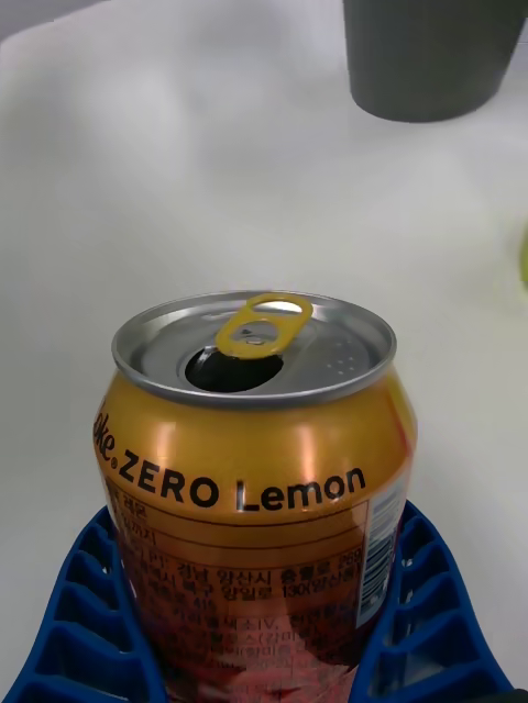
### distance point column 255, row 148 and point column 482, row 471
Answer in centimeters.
39.9

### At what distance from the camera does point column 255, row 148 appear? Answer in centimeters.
48.1

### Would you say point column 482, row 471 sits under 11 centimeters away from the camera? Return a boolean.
false

